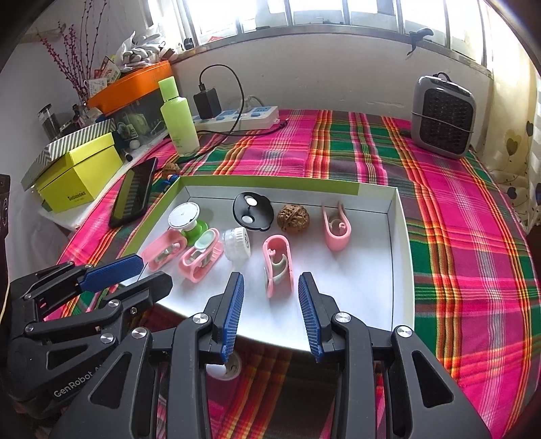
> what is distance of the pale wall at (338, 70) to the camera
About 0.384 metres
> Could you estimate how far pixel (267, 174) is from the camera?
About 0.262 metres
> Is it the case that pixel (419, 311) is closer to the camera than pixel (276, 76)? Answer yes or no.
Yes
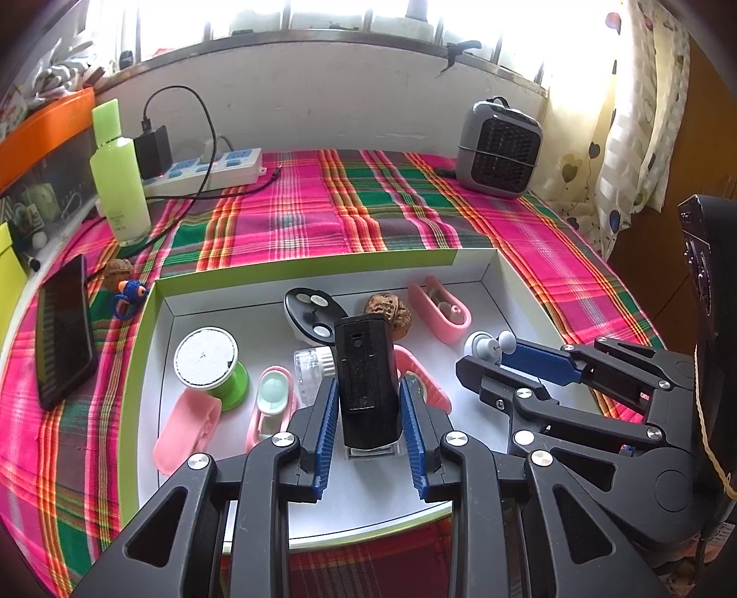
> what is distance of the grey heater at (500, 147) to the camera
About 0.294 metres
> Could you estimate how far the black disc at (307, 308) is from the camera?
About 0.155 metres
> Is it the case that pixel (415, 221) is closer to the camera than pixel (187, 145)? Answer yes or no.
Yes
